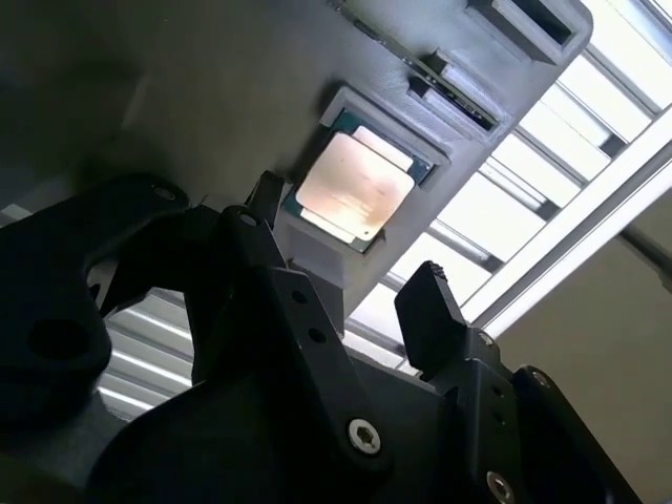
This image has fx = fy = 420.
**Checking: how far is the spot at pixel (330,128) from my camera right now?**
about 174 mm

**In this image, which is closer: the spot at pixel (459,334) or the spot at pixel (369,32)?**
the spot at pixel (459,334)

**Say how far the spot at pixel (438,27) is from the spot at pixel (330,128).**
about 57 mm

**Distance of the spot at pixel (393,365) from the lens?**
about 271 mm

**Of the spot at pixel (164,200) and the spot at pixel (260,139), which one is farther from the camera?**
the spot at pixel (260,139)

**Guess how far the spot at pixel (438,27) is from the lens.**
about 160 mm

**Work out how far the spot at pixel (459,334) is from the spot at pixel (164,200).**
about 89 mm

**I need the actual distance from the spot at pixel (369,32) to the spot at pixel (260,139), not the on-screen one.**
about 63 mm

